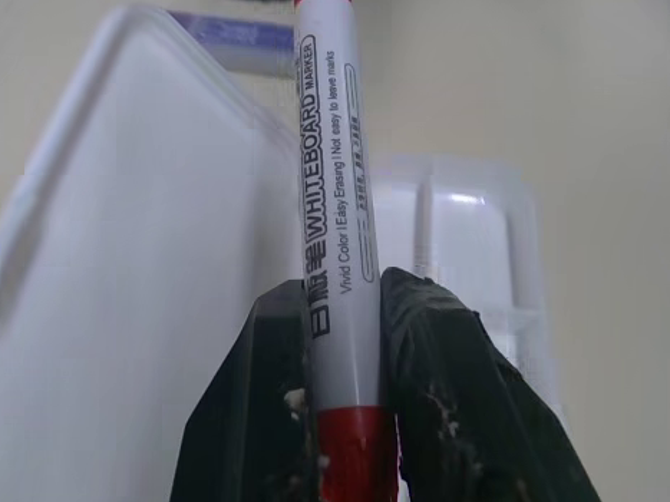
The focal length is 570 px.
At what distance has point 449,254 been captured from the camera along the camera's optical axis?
0.214m

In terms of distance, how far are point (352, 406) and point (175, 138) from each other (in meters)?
0.118

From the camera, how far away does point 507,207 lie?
0.747 ft

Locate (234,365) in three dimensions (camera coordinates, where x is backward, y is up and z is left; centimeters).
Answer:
(-7.2, -1.5, 1.3)

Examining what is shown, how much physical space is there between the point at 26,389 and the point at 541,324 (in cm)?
16.0

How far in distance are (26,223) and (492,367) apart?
10.4 cm

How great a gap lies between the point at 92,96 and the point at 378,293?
100mm

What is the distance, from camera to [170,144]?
6.63 inches

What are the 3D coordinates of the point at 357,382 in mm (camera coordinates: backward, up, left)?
(-85, -20, -3)

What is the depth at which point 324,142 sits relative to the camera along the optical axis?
107 mm

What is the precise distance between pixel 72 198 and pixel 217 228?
0.177 ft

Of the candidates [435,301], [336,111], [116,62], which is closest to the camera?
[435,301]

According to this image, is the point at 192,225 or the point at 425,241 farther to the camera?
the point at 425,241

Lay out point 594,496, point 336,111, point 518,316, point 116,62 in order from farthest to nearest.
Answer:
point 518,316
point 116,62
point 336,111
point 594,496

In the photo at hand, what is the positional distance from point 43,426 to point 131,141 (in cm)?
7.8

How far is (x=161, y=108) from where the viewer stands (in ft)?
0.552

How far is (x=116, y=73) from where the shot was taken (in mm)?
155

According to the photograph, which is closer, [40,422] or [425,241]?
[40,422]

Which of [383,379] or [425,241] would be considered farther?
[425,241]

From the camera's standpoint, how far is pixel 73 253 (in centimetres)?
13.2

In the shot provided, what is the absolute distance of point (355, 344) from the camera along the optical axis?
8.7cm

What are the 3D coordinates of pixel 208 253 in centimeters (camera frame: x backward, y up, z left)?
(-17.5, -0.1, 4.0)

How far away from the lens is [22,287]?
12.0 centimetres
